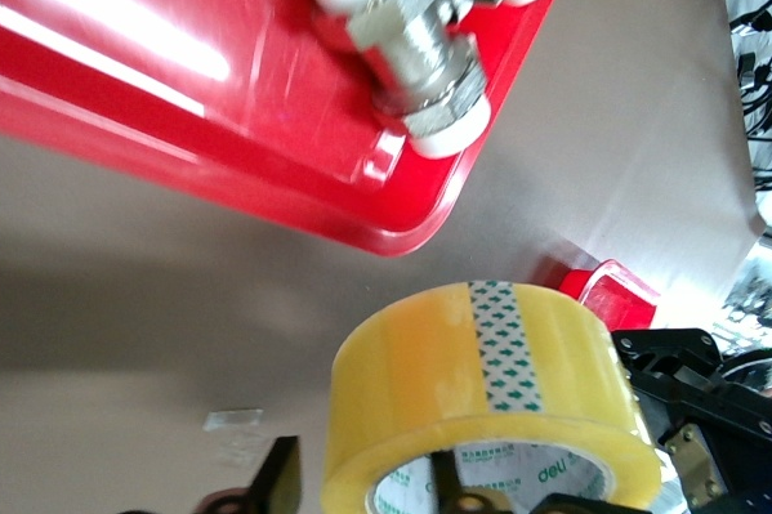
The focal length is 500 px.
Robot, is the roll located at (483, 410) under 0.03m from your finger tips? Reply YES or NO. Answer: NO.
